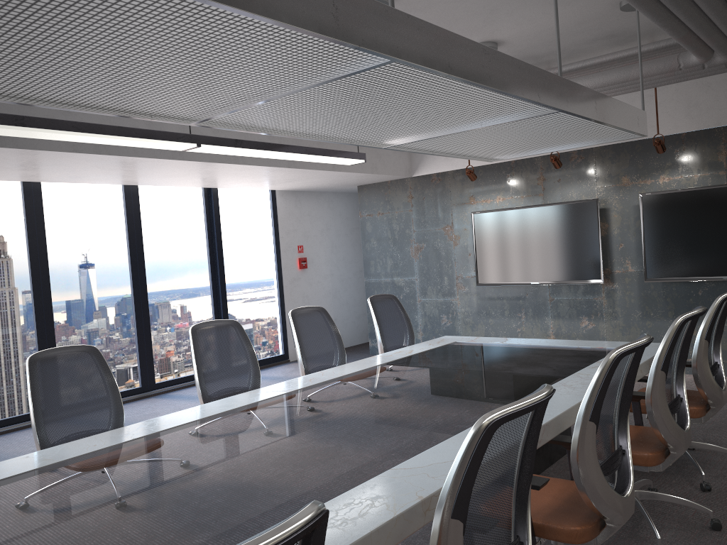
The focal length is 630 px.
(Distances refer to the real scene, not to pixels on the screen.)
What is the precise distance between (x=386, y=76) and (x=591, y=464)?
1.77 meters

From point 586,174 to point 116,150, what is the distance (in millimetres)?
5014

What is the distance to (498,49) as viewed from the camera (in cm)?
589

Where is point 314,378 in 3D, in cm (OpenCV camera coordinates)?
(-32, 70, 416)

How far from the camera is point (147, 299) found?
25.3ft

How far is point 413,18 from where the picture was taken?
2505 mm

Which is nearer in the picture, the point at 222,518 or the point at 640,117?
the point at 222,518

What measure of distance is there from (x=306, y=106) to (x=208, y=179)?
4.55 meters

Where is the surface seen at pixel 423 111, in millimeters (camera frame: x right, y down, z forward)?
(333, -893, 3497)

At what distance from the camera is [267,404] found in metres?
3.56

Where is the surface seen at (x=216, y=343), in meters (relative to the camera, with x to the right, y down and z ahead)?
(-1.00, 0.48, 4.26)

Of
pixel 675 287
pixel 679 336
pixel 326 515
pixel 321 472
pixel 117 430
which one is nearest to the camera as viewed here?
pixel 326 515

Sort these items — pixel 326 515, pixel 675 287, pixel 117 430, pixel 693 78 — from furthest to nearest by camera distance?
pixel 675 287
pixel 693 78
pixel 117 430
pixel 326 515

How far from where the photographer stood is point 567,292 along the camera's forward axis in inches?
293

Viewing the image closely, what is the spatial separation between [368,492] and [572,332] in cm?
586

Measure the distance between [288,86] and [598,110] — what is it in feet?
7.53

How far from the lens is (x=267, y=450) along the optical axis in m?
2.70

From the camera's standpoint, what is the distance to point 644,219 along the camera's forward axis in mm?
6727

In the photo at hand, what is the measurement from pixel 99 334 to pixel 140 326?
51 centimetres

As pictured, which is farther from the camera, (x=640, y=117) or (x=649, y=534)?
(x=640, y=117)

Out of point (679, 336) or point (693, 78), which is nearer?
point (679, 336)

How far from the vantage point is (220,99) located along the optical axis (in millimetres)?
2903

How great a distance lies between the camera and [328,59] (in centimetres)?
242
